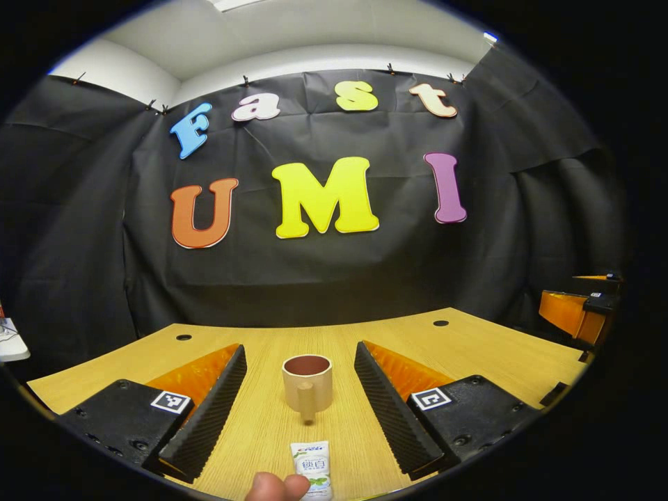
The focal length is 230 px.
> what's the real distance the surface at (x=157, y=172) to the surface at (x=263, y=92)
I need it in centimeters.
about 60.4 cm
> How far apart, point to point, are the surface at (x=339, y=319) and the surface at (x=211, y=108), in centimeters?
about 113.3 cm
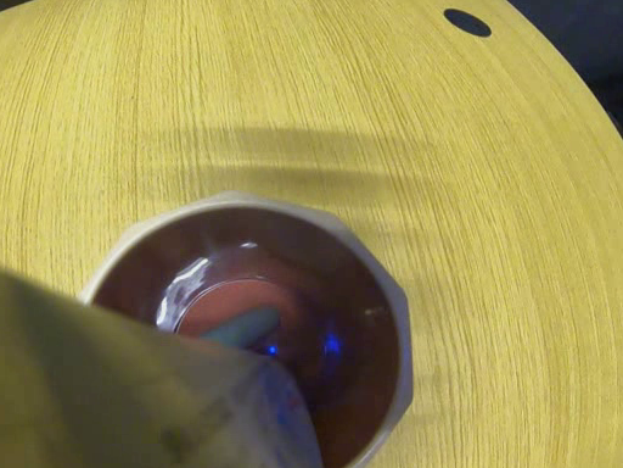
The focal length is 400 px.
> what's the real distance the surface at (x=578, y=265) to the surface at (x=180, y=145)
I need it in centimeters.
about 31.7 cm
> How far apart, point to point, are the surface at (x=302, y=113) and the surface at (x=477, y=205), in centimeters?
about 14.0 cm
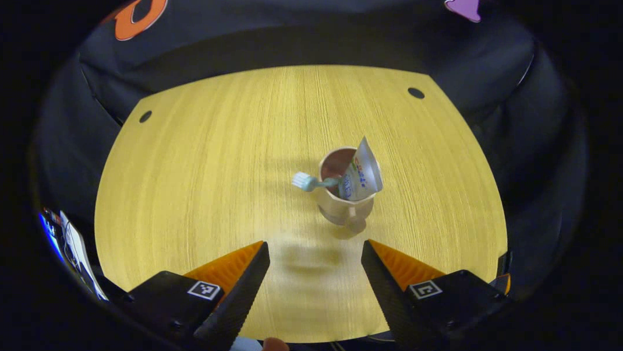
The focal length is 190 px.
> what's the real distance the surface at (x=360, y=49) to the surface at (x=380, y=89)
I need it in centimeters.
about 13.3 cm
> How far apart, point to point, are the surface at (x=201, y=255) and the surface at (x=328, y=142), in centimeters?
about 30.5 cm
